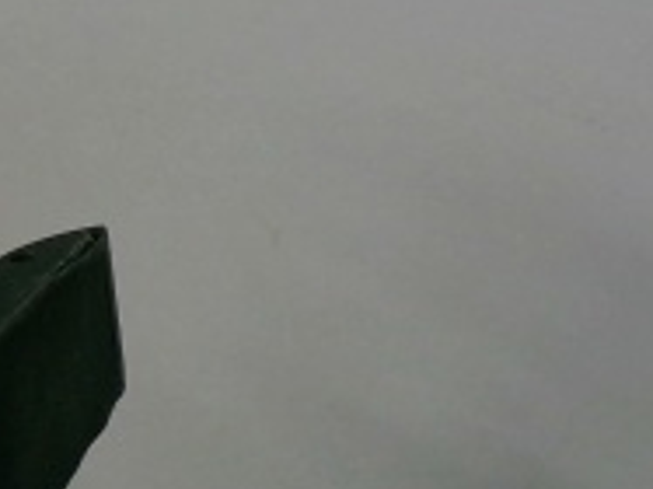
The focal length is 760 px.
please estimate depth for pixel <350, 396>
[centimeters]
15.3
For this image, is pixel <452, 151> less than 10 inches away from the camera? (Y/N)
Y
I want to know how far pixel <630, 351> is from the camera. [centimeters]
15.3
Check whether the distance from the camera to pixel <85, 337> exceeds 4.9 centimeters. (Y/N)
Y
